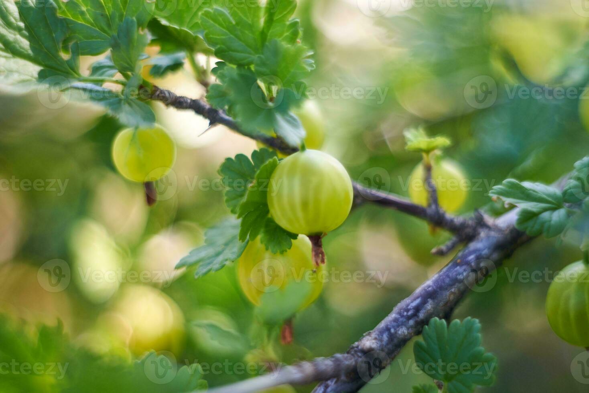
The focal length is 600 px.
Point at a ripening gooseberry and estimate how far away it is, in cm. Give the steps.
Pixel: (278, 270)
Opposite edges: (237, 270), (323, 269)
Size in pixels = √((323 - 237)² + (270 - 269)²) = 86 px
True size ≈ 1.7 cm
Depth = focal length × true size / size in pixels = 600 × 1.7 / 86 = 11.9 cm
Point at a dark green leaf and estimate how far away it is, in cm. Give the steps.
Pixel: (256, 202)
Opposite edges: (244, 240), (274, 157)
Size in pixels = √((274 - 244)² + (240 - 157)²) = 88 px
True size ≈ 1.6 cm
Depth = focal length × true size / size in pixels = 600 × 1.6 / 88 = 10.9 cm
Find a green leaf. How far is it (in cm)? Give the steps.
Pixel: (119, 105)
Opposite edges: (72, 84), (154, 122)
Size in pixels = √((154 - 72)² + (122 - 84)²) = 90 px
True size ≈ 1.6 cm
Depth = focal length × true size / size in pixels = 600 × 1.6 / 90 = 10.7 cm
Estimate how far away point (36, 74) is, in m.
0.112
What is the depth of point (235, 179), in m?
0.115
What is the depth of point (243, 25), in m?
0.105
